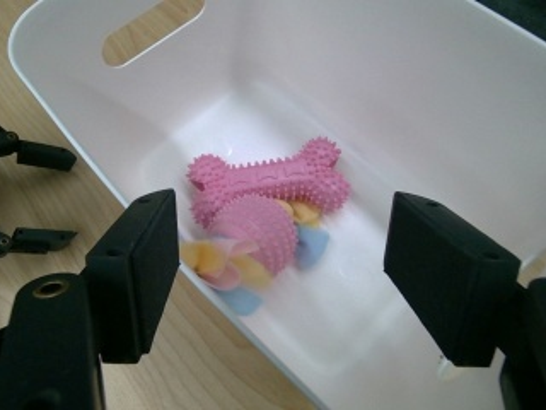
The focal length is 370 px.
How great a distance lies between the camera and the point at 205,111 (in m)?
0.322

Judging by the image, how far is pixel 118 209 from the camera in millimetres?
292

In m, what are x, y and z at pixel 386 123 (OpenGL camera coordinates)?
(0.081, 0.058, -0.270)

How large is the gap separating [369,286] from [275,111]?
0.165 m

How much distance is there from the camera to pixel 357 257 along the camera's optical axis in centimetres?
27.7

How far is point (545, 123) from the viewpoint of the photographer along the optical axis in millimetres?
190

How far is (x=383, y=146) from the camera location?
28.4 cm

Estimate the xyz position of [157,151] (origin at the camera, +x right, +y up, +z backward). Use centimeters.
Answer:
(-9.6, 4.5, -30.3)

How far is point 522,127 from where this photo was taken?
0.654 ft

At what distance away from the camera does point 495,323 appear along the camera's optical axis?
73 mm

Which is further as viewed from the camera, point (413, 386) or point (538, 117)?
point (413, 386)

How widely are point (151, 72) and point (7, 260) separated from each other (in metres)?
0.181

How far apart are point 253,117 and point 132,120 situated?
0.104 m

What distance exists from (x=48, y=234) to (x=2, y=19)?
27.8cm

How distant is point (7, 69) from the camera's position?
345 millimetres

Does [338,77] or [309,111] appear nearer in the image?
[338,77]

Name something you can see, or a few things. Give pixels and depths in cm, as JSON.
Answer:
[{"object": "pink spiky ball", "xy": [258, 229], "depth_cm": 23.8}, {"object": "white bin", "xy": [488, 94], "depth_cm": 20.4}, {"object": "bone-shaped toy", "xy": [267, 180], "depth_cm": 26.7}]

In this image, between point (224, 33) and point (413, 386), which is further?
point (224, 33)
